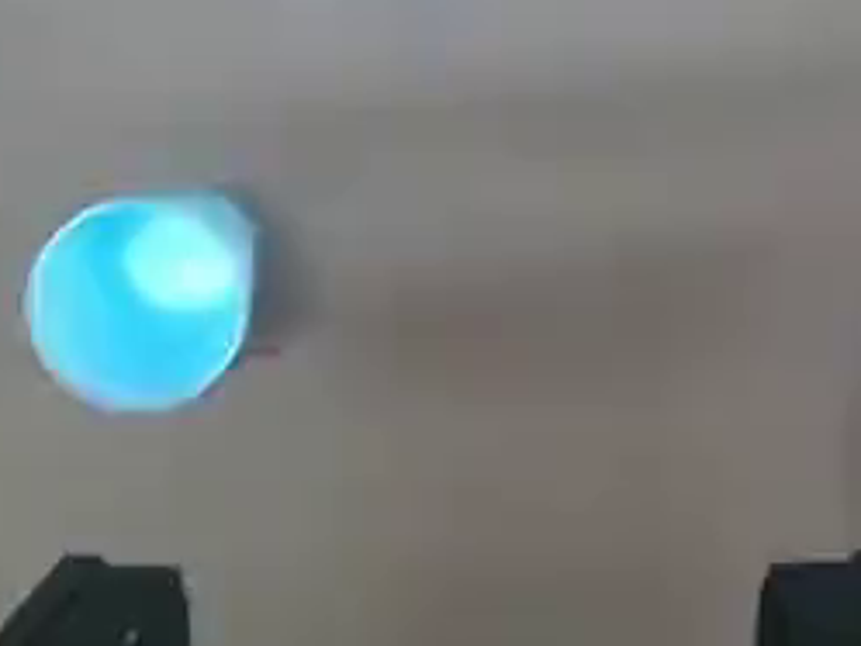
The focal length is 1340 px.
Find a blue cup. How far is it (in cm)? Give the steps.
Position in the image: (146, 285)
Opposite edges: (25, 300), (250, 300)
Size in pixels = 250 - 25 = 225 px
Actual size ≈ 8.0 cm
Distance = focal length × actual size / size in pixels = 1340 × 8.0 / 225 = 47.6 cm
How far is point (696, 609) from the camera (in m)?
0.600
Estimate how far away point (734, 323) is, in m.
0.575
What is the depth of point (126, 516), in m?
0.572
